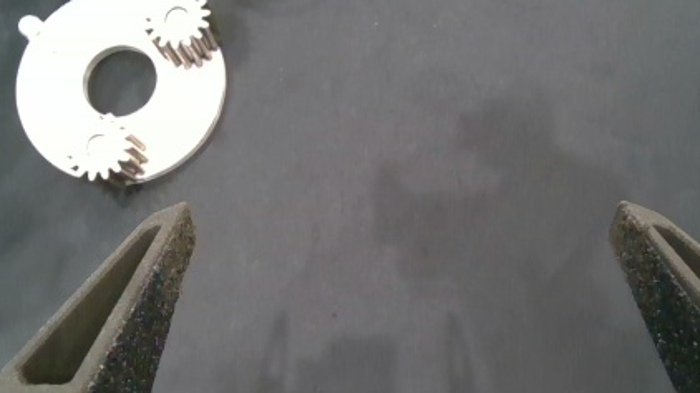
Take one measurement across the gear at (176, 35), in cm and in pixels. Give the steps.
Actual span ≈ 3.9 cm
Opposite edges: (161, 51), (204, 8)
Span in pixels = sqrt((204 - 161)^2 + (51 - 8)^2) = 61 px
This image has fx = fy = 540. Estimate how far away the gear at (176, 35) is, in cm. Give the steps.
Depth = focal length * actual span / span in pixels = 540 * 3.9 / 61 = 34.5 cm
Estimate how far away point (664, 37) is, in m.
0.359
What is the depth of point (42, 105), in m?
0.348
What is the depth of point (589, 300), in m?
0.336
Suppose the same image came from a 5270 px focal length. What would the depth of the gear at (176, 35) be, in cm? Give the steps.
Depth = focal length * actual span / span in pixels = 5270 * 3.9 / 61 = 336.9 cm
